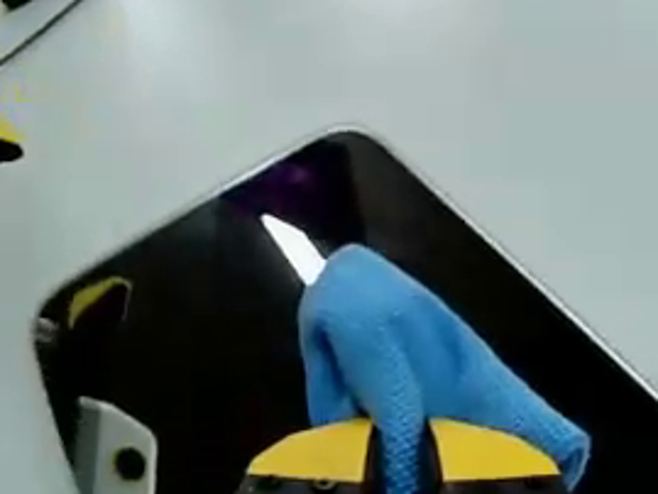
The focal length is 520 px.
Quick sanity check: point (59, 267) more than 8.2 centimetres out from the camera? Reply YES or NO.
YES

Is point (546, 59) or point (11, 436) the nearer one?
point (11, 436)

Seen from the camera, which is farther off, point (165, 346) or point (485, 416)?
point (165, 346)

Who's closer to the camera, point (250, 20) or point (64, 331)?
point (64, 331)

